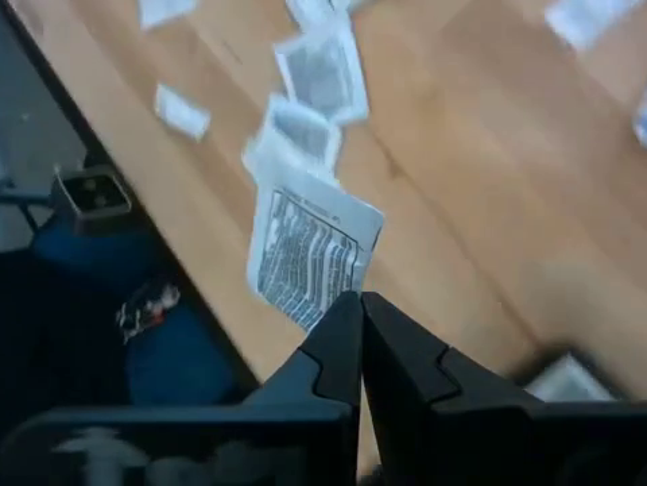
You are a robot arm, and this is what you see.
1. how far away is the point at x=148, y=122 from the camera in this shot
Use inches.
About 13.3 inches from the camera.
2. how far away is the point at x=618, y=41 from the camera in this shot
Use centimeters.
That's 17.5 centimeters.
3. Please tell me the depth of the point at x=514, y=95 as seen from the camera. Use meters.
The point at x=514, y=95 sits about 0.199 meters away.
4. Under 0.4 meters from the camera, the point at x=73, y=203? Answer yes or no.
yes
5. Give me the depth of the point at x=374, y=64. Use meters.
I'd say 0.233 meters.
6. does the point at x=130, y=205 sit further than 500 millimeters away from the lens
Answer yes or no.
no
